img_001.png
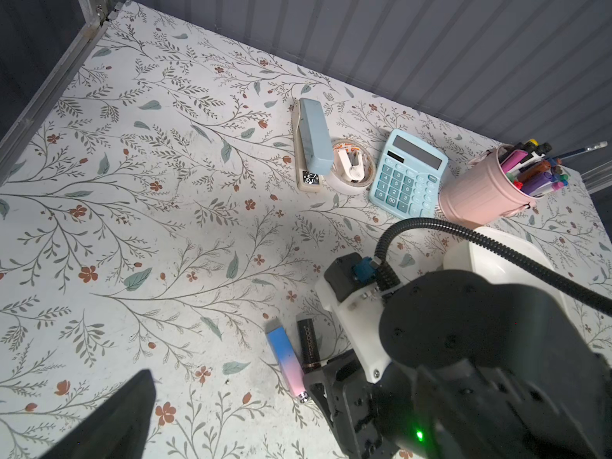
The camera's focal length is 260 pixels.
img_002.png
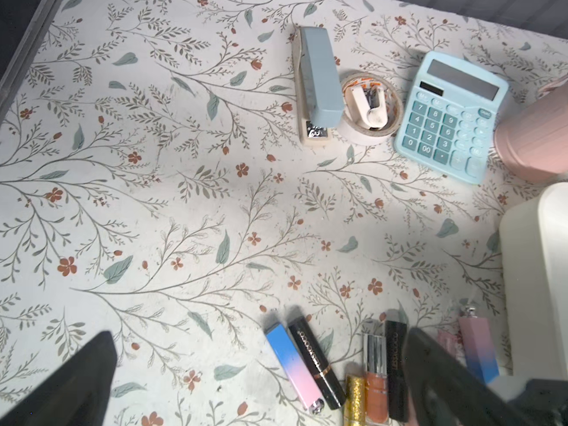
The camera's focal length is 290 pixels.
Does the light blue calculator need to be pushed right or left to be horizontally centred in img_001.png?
Left
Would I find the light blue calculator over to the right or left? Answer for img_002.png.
Right
